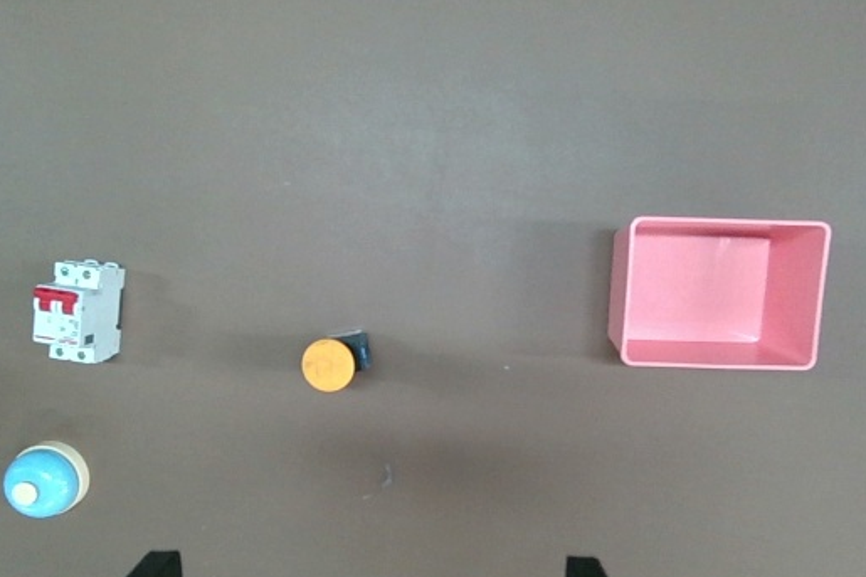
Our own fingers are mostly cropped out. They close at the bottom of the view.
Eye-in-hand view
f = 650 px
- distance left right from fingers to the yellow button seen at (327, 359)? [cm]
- left: 5.6cm
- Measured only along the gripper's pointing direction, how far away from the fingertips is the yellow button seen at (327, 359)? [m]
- 0.317m
